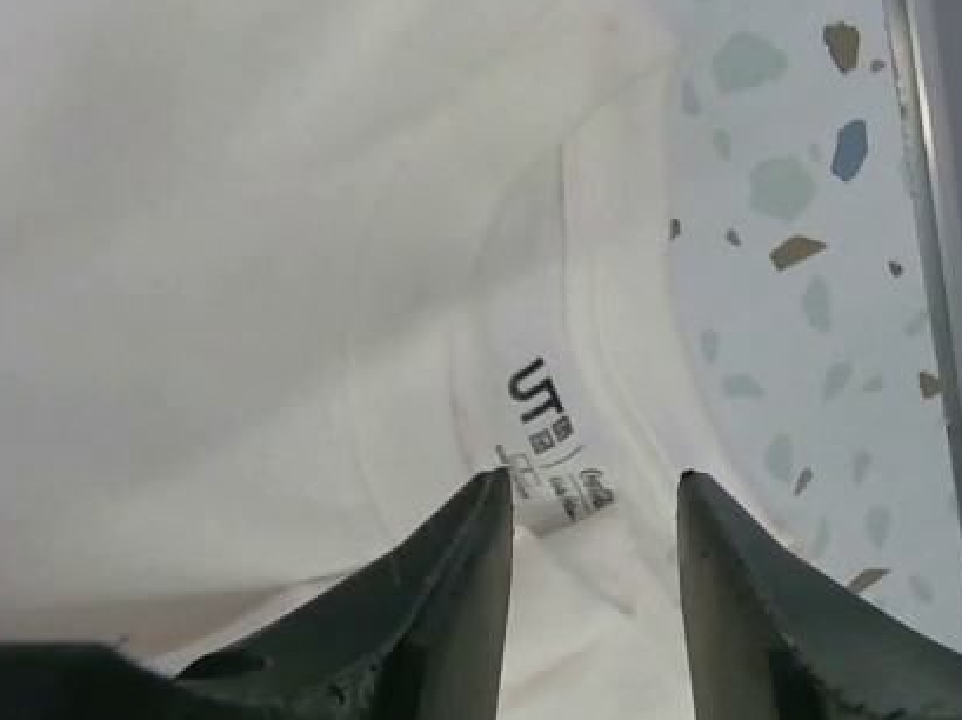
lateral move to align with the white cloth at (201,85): 7cm left
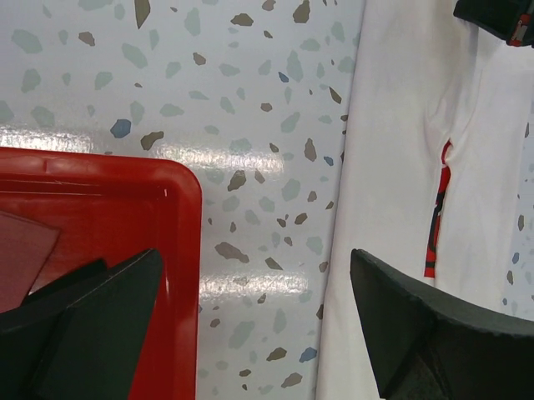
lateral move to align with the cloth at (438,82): 19cm right
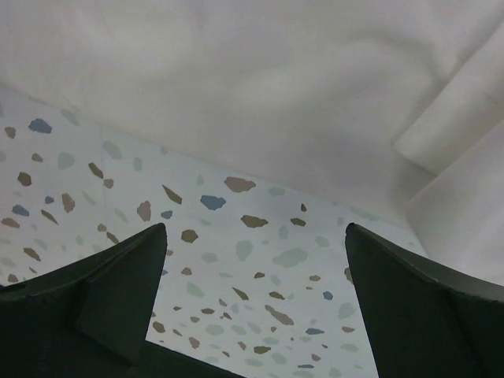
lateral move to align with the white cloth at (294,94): 2cm right
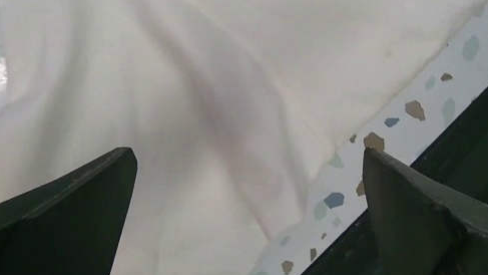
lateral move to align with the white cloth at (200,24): 3cm left
